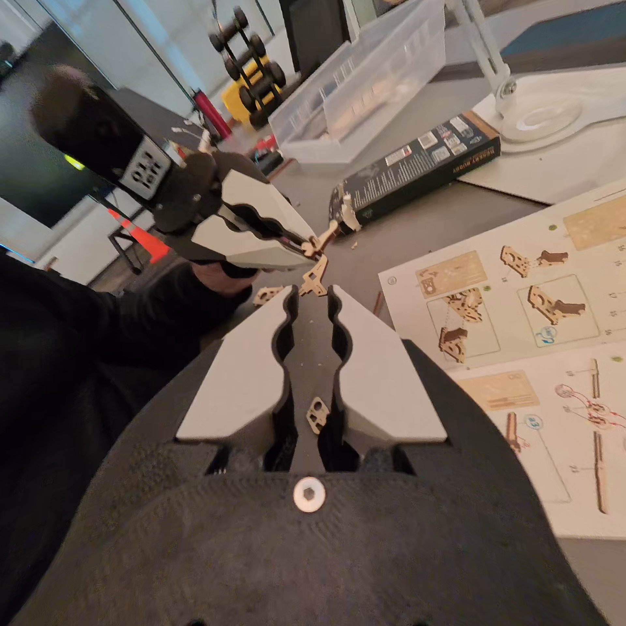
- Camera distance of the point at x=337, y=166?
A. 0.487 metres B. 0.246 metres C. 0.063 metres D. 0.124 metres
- A
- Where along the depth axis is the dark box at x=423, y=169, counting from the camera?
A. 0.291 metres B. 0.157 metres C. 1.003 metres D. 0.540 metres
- A
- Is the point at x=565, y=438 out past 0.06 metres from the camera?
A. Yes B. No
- A
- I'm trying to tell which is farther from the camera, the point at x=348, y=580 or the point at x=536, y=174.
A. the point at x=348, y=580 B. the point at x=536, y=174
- B
